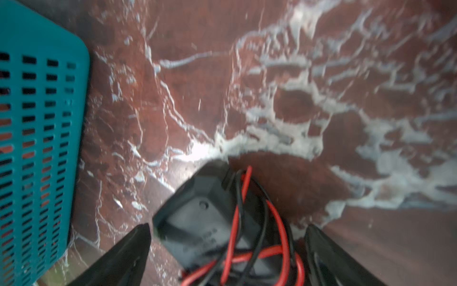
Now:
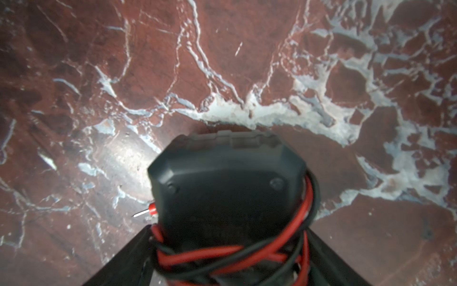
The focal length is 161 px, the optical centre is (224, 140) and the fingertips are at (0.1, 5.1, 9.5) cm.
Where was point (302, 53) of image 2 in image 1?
[245, 91]
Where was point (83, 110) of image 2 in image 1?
[127, 168]
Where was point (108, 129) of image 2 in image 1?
[141, 178]
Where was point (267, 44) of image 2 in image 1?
[217, 94]
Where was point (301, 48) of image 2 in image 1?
[243, 88]
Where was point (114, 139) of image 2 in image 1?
[145, 183]
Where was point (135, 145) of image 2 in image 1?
[157, 185]
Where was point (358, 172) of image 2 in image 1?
[337, 182]
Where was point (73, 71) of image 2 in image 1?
[119, 146]
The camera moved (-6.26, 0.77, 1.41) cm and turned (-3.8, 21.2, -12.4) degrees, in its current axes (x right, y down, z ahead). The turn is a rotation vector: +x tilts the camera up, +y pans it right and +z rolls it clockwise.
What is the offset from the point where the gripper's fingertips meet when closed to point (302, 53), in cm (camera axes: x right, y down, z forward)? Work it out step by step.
In image 1: (245, 91)
Lens distortion: small
Corrected for the turn = (245, 91) rotated by (3.8, -21.2, 12.4) degrees = (197, 78)
Shift in x = 197 - 302 = -105 px
Pixels from centre = 197 - 224 = -27 px
Depth = (focal length × move right - pixels from centre × move ahead) / shift = (161 × (-6.26) - (-27) × 1.41) / (-105) = (-1007.86 - (-38.07)) / (-105) = -969.79 / (-105) = 9.2 cm
Right of the camera ≈ 4.5 cm
Down from the camera ≈ -4.7 cm
From the fingertips = (right, down, depth) - fingertips = (4.5, -4.7, 9.2) - (0.1, 5.1, 9.5) = (4.4, -9.8, -0.3) cm
Would closing now pinch that exact spot? no
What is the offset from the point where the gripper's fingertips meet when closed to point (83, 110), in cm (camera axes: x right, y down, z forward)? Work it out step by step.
In image 1: (127, 168)
Lens distortion: small
Corrected for the turn = (127, 168) rotated by (3.8, -21.2, 12.4) degrees = (13, 128)
Shift in x = 13 - 83 = -70 px
Pixels from centre = 13 - 224 = -211 px
Depth = (focal length × move right - pixels from centre × move ahead) / shift = (161 × (-6.26) - (-211) × 1.41) / (-70) = (-1007.86 - (-297.51)) / (-70) = -710.35 / (-70) = 10.1 cm
Right of the camera = (x - centre x) × depth / focal length = (83 - 224) × 10.1 / 161 = -8.8 cm
Down from the camera = (y - centre y) × depth / focal length = (110 - 140) × 10.1 / 161 = -1.9 cm
From the fingertips = (right, down, depth) - fingertips = (-8.8, -1.9, 10.1) - (0.1, 5.1, 9.5) = (-8.9, -7.0, 0.6) cm
Would closing now pinch that exact spot? no
